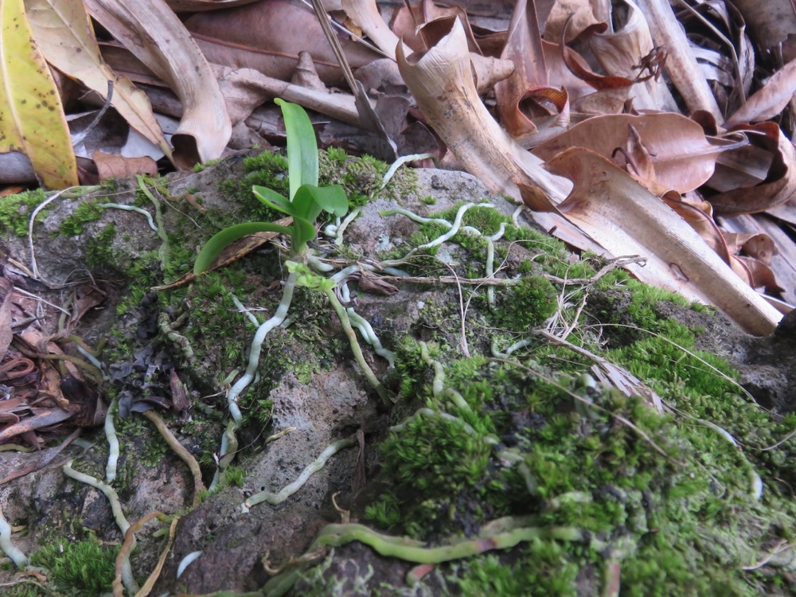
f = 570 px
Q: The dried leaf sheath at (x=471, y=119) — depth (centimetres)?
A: About 22 cm.
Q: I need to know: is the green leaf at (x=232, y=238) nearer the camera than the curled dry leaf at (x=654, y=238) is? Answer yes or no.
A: Yes.
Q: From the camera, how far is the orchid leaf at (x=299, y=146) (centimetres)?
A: About 17 cm.
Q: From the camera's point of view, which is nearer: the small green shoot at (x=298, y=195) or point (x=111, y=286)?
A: The small green shoot at (x=298, y=195).
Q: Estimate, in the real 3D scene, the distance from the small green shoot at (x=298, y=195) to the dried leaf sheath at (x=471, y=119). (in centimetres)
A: About 10 cm.
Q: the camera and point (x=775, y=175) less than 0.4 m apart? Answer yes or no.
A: Yes.
